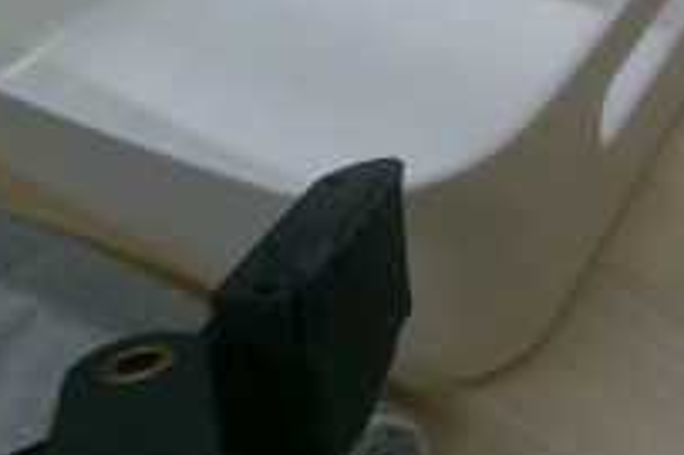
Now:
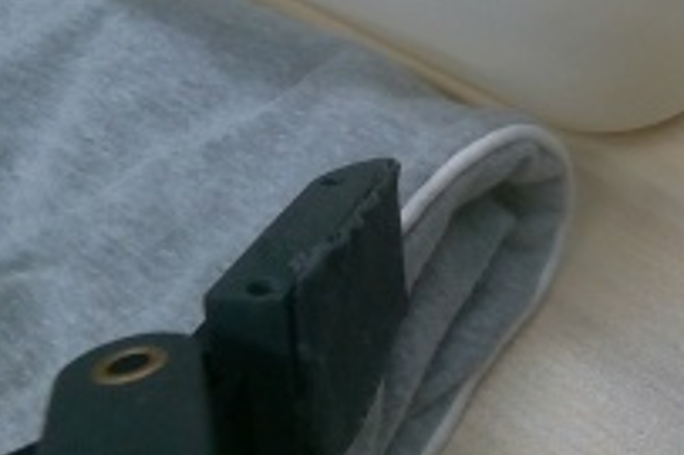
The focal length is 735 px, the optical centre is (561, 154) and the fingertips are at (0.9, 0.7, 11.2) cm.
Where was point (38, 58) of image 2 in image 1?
out of view
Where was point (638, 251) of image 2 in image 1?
out of view
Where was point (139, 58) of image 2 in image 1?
[64, 357]
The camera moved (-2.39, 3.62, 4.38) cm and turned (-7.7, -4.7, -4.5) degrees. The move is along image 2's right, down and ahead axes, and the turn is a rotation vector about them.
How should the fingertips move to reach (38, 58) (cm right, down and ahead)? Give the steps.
Same point in image 1: out of view, so can't triangulate
Depth ≈ 16.4 cm
Right of the camera = (x - centre x) * depth / focal length = (38 - 561) * 16.4 / 735 = -11.7 cm
Down from the camera = (y - centre y) * depth / focal length = (58 - 154) * 16.4 / 735 = -2.1 cm
From the fingertips = (right, down, depth) - fingertips = (-11.7, -2.1, 16.4) - (0.9, 0.7, 11.2) = (-12.6, -2.8, 5.2) cm
Between the fingers? no
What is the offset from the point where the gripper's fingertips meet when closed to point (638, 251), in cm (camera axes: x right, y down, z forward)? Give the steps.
Same point in image 1: out of view, so can't triangulate
Depth ≈ 15.1 cm
Right of the camera = (x - centre x) * depth / focal length = (638 - 561) * 15.1 / 735 = 1.6 cm
Down from the camera = (y - centre y) * depth / focal length = (251 - 154) * 15.1 / 735 = 2.0 cm
From the fingertips = (right, down, depth) - fingertips = (1.6, 2.0, 15.1) - (0.9, 0.7, 11.2) = (0.7, 1.3, 3.9) cm
Between the fingers? no
